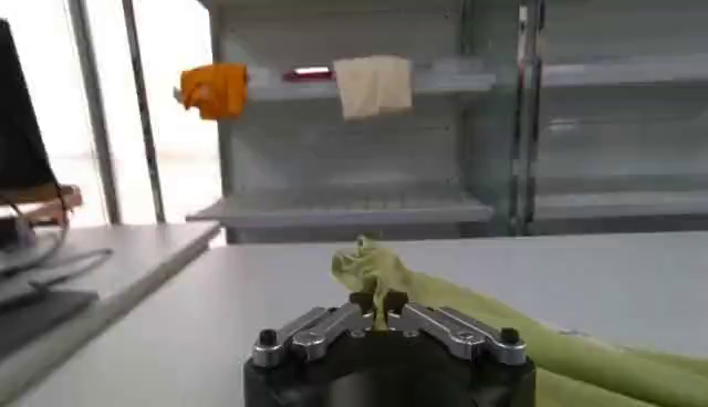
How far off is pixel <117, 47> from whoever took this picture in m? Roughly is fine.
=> 1.6 metres
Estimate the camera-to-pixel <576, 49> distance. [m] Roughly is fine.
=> 1.3 metres
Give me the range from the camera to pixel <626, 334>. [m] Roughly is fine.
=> 0.3 metres
